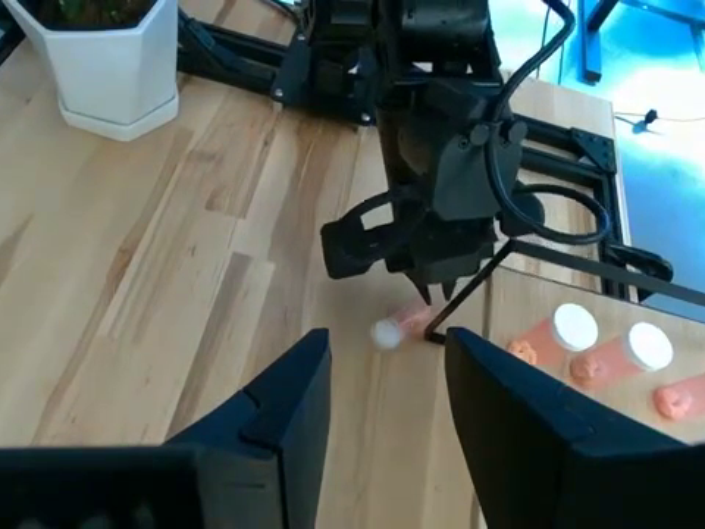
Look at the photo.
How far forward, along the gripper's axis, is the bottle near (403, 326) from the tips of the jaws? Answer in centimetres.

33 cm

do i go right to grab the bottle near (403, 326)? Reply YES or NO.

YES

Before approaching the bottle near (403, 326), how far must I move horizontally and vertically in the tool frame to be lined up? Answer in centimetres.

right by 4 cm and down by 17 cm

